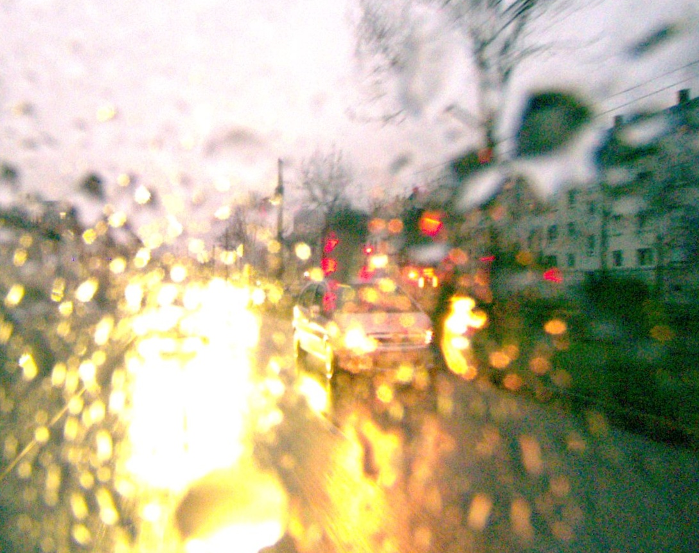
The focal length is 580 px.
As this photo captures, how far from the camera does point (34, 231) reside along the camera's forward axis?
1730 inches

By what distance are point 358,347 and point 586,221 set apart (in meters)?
57.6

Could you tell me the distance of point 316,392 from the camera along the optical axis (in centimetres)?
949

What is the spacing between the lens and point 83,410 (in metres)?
7.25

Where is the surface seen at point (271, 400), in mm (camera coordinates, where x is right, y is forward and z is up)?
(-1174, 8311, -1757)

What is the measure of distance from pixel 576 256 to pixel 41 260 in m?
51.2

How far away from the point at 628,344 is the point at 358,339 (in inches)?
353

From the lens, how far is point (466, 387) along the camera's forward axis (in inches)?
390

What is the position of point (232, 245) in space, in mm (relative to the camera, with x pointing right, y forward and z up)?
(-12484, 59941, 3238)

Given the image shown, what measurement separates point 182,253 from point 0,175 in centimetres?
3233

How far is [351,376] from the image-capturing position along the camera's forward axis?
9.68 meters

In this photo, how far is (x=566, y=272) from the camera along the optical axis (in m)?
66.4

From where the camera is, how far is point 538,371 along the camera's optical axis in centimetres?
1001

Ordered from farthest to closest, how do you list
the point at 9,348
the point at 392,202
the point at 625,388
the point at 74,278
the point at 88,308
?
the point at 74,278
the point at 392,202
the point at 88,308
the point at 9,348
the point at 625,388

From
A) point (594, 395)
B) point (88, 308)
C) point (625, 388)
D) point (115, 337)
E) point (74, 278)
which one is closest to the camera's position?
point (594, 395)

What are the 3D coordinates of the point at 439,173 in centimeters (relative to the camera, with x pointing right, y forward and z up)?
(463, 3857, 615)

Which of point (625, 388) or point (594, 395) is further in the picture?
point (625, 388)

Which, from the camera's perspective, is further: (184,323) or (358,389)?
(184,323)

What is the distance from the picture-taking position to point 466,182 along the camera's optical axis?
40.2 m

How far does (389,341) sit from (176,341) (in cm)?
826

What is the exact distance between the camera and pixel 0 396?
7439mm

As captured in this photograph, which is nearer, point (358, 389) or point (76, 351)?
point (358, 389)

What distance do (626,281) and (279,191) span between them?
121ft
